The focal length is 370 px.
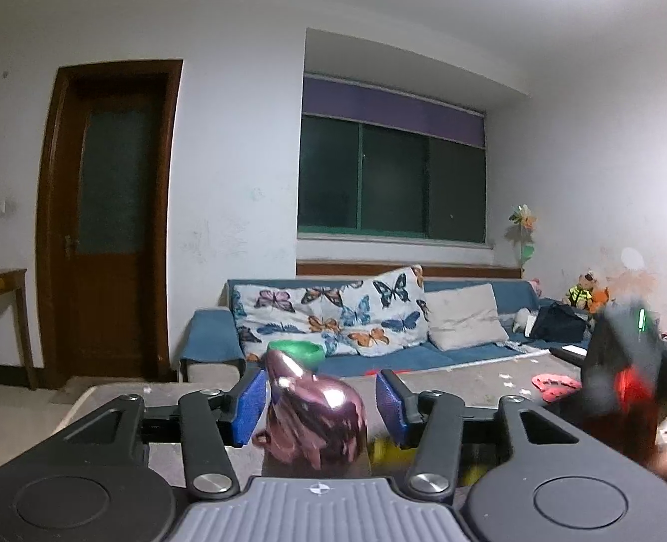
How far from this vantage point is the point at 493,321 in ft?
7.715

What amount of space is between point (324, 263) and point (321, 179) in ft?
2.558

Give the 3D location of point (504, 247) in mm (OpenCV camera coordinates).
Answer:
(1622, -235, 3241)

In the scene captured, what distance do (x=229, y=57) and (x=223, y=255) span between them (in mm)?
1289

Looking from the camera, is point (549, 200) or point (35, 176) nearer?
point (35, 176)

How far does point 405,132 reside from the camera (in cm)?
317.3

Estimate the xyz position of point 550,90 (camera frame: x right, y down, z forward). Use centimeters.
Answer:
(191.8, -160.2, 256.6)

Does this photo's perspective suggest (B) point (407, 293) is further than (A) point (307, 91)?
No

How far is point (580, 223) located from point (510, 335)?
3.521ft

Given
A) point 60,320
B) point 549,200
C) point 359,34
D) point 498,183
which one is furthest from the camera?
point 498,183

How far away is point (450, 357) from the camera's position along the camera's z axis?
1.986 meters

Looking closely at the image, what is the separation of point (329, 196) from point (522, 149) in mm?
1856

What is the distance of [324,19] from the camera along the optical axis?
2.195m

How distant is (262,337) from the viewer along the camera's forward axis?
1826 millimetres

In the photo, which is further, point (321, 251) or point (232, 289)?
point (321, 251)

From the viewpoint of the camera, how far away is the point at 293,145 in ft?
7.268

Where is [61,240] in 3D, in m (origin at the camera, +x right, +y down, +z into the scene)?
(-1.753, -0.216, 1.918)

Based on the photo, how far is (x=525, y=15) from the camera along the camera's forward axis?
2.053 metres

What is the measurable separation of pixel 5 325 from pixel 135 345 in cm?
95.8

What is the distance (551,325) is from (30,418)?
331.1 cm

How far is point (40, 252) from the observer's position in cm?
175.3

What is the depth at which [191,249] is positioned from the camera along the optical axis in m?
2.073

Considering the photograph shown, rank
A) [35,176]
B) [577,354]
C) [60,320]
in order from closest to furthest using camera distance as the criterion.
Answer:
[577,354]
[35,176]
[60,320]
